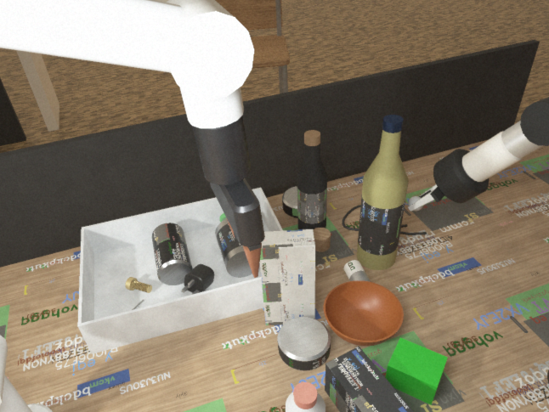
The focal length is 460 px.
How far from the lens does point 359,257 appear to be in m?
0.902

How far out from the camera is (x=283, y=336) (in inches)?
28.82

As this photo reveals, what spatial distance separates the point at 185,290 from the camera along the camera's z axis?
82.7 centimetres

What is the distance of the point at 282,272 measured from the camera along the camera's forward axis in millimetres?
713

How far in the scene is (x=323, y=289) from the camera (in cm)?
85.4

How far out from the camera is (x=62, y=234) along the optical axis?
1183 mm

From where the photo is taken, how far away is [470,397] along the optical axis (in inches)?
26.67

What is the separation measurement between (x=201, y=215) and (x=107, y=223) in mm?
194

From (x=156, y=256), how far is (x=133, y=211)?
0.396m

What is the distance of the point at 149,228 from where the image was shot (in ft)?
3.151

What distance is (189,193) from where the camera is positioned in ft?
4.103

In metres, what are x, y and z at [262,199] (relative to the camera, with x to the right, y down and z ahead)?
(-0.027, -0.014, 0.983)

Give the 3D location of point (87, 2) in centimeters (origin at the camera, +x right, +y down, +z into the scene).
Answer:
(-14.2, -15.5, 34.6)

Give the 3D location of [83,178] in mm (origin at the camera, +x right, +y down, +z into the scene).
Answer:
(-473, -67, 1116)
